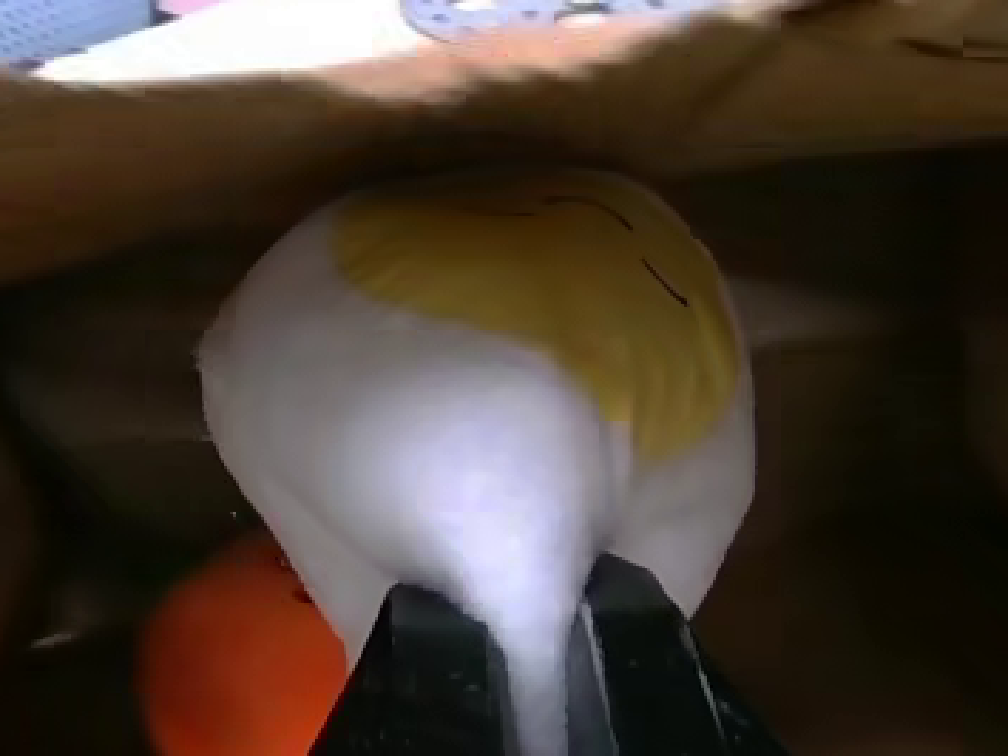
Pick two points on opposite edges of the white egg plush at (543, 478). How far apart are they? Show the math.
Actual size ~ 4.9 cm
Edges: (338, 635), (740, 329)
Apparent size = sqrt((740 - 338)**2 + (635 - 329)**2) = 505 px
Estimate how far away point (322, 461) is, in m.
0.095
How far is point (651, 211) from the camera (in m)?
0.110
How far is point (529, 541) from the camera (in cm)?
8.1
